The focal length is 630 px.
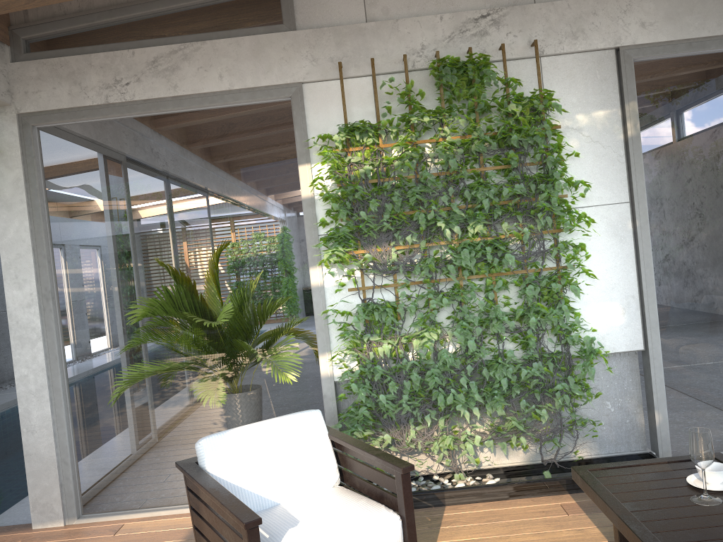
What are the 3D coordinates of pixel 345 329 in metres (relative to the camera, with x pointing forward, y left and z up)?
(3.86, 0.10, -0.36)

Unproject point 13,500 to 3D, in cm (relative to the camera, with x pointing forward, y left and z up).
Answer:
(492, 274, -180)

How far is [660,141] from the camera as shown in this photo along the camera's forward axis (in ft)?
13.0

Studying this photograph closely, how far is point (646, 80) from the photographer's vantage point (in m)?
3.95

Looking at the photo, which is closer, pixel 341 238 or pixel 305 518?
pixel 305 518

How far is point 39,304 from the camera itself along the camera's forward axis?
13.1 feet

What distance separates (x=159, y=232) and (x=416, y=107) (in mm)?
1805

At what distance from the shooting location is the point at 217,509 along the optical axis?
257cm

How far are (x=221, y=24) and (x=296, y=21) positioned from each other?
0.48 meters

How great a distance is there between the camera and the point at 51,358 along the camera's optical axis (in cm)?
401

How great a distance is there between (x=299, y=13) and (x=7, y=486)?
4.51m

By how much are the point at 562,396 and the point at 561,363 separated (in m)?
0.21

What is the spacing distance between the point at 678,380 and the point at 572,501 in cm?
110

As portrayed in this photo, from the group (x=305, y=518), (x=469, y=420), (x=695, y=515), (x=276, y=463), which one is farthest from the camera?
(x=469, y=420)

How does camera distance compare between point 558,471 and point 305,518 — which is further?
point 558,471

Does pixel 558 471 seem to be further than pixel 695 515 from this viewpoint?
Yes

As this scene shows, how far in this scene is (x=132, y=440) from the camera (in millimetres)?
4056

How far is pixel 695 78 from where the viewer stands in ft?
12.9

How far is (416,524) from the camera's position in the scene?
349cm

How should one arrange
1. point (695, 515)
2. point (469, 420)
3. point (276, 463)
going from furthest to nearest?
point (469, 420) > point (276, 463) > point (695, 515)

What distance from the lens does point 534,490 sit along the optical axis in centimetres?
368

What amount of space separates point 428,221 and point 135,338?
202cm

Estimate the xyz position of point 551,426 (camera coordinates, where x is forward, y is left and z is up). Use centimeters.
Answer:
(384, -116, -96)
